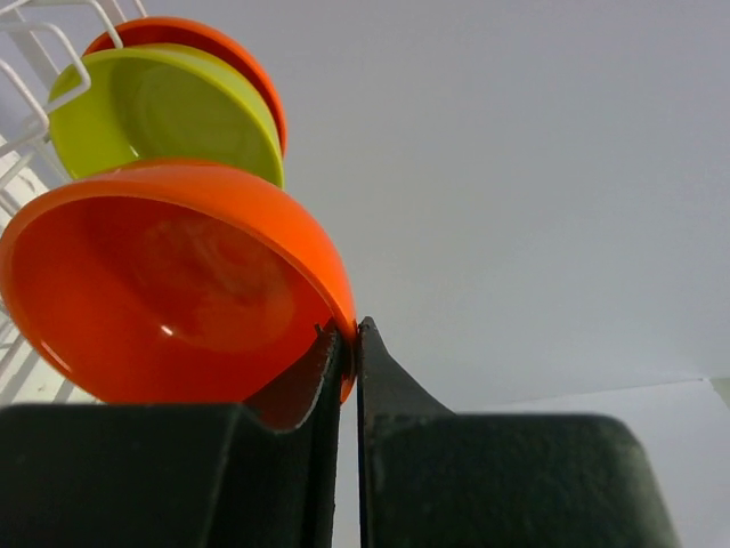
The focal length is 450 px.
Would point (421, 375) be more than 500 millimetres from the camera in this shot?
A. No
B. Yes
B
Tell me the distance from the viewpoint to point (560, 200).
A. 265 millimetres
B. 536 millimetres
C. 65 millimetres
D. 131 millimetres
B
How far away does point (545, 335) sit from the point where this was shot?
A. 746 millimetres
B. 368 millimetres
A
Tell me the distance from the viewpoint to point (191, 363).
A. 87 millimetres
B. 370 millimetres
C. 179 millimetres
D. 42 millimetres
C
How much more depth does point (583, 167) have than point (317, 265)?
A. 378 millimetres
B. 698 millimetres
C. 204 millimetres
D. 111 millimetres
A
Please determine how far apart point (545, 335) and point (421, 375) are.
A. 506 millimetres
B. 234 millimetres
B
